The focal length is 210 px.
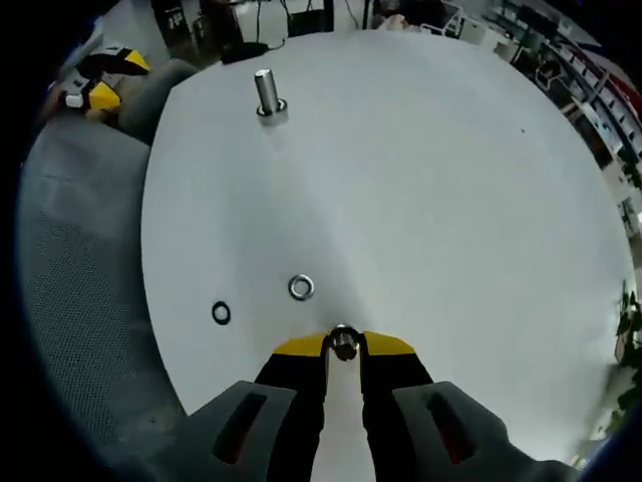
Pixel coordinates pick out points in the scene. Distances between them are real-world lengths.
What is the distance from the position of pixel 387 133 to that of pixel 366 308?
0.180 metres

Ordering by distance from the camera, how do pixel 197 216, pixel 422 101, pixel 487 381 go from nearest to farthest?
pixel 487 381
pixel 197 216
pixel 422 101

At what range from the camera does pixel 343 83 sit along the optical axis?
0.799 ft

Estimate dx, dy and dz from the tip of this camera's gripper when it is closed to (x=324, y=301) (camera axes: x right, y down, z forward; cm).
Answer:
(-1.9, -1.0, 2.5)

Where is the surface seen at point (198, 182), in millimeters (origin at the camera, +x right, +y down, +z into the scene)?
(-150, -63, 191)

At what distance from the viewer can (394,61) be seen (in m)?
0.279

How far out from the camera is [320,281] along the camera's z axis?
6.20 inches

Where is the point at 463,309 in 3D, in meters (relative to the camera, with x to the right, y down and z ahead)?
(0.107, 0.058, 0.147)

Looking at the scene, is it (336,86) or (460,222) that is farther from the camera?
(336,86)

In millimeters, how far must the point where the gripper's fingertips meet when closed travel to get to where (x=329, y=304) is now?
29

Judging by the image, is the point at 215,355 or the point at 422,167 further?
the point at 422,167

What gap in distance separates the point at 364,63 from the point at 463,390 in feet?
1.518

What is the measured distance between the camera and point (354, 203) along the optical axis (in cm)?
17.8

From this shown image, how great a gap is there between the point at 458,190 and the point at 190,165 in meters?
0.302

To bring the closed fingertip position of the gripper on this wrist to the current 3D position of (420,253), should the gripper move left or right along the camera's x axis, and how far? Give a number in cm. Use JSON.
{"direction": "right", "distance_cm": 5.8}

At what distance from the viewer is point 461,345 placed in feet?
0.448

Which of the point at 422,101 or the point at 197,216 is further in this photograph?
the point at 422,101

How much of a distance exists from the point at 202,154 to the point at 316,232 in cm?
17.9

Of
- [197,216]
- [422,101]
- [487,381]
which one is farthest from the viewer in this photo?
[422,101]

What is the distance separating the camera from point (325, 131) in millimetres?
208

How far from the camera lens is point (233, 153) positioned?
202 mm

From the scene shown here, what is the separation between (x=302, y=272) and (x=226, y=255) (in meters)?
0.069

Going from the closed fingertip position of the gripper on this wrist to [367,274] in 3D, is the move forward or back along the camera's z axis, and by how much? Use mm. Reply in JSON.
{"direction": "forward", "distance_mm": 31}

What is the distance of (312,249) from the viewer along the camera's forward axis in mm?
166

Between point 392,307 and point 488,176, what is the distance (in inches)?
7.34

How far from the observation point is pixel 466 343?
13.7 cm

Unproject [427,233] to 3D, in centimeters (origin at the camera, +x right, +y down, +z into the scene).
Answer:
(7.9, -0.5, 16.9)
